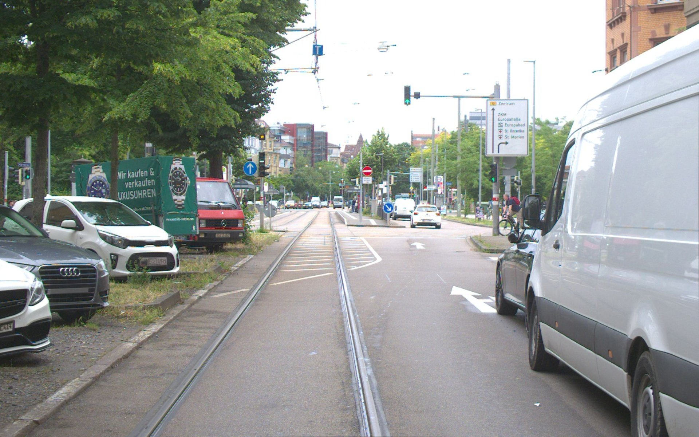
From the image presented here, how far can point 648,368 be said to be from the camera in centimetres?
733

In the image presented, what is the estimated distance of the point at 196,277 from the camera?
22.0 metres

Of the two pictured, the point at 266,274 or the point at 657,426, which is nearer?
the point at 657,426

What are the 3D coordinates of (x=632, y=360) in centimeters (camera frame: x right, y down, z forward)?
(167, 85, 732)

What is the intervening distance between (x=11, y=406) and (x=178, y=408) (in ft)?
3.90

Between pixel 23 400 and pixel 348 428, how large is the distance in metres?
2.55

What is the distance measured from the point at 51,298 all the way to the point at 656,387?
589 centimetres

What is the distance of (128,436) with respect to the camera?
26.4ft

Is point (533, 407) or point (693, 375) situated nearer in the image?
point (693, 375)

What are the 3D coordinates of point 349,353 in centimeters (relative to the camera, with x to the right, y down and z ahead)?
(2, 137, 1233)

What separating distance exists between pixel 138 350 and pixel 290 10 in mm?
20009

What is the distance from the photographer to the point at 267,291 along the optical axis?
67.1 feet

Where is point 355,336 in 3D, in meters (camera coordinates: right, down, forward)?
(0.09, 1.37, 14.03)

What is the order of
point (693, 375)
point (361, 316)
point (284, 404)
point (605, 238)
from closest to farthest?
point (693, 375) < point (605, 238) < point (284, 404) < point (361, 316)

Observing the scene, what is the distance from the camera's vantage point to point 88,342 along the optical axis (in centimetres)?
1267

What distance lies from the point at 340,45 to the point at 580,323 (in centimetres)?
2751

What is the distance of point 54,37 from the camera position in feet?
55.3

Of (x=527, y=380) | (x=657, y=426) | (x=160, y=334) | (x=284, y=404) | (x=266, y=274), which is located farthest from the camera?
(x=266, y=274)

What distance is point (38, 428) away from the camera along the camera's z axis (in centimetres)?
807

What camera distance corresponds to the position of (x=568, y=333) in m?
9.75

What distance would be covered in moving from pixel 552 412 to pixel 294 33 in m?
29.5

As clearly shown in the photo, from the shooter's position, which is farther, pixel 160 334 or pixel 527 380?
pixel 160 334

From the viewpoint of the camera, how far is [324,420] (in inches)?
335
